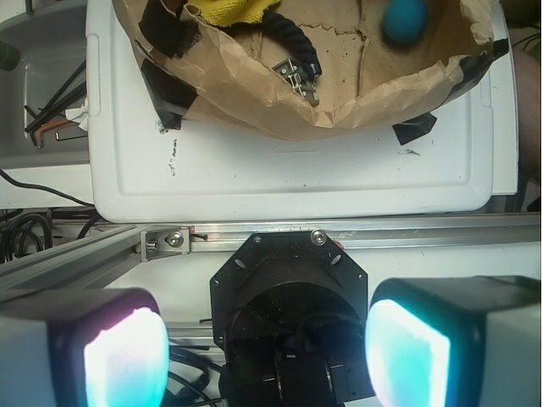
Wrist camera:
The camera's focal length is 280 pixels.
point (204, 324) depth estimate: 29 cm
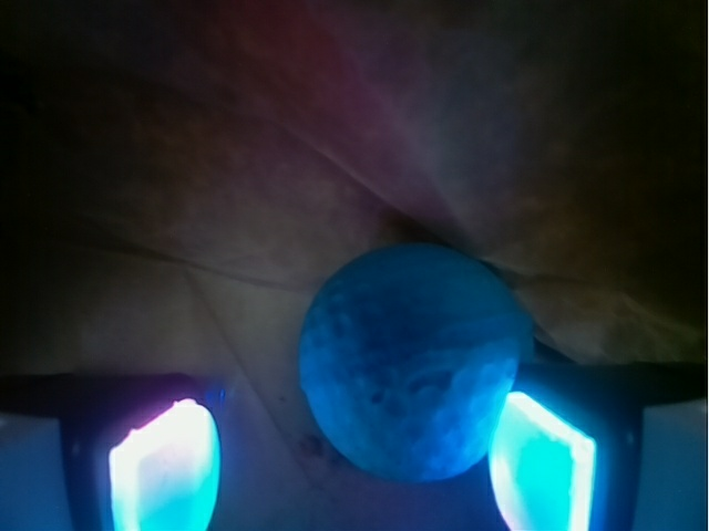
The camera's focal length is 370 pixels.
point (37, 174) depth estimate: 7 cm
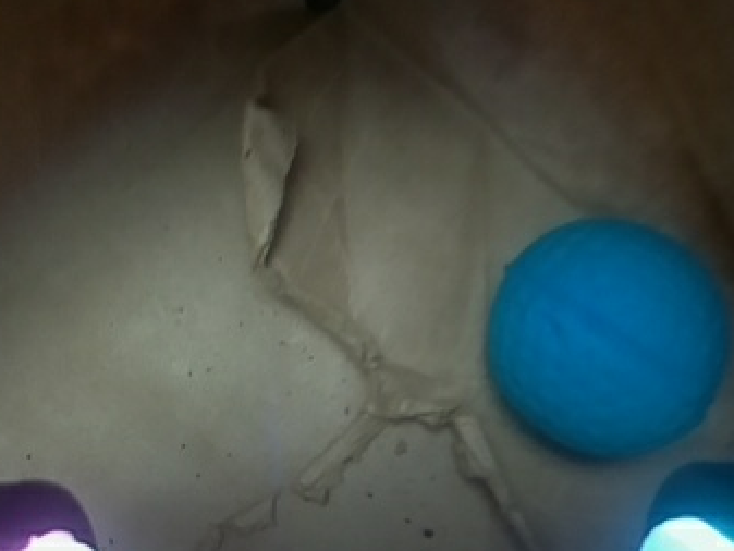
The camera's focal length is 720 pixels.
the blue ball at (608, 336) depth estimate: 12 cm
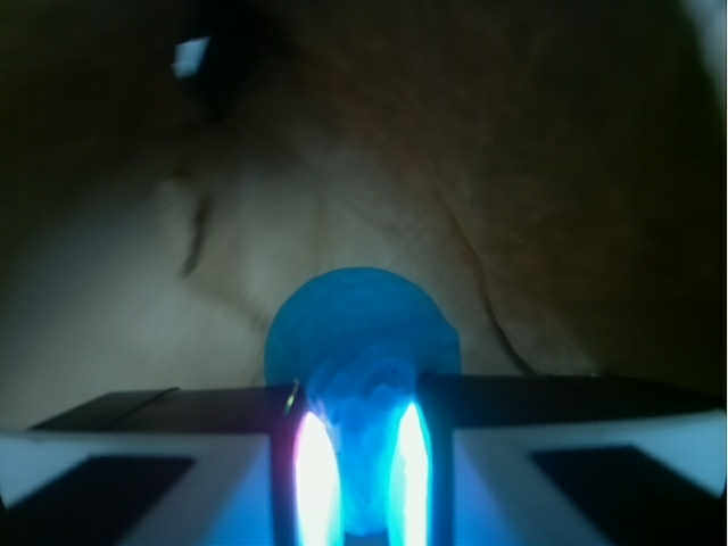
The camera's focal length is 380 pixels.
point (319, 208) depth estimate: 13 cm
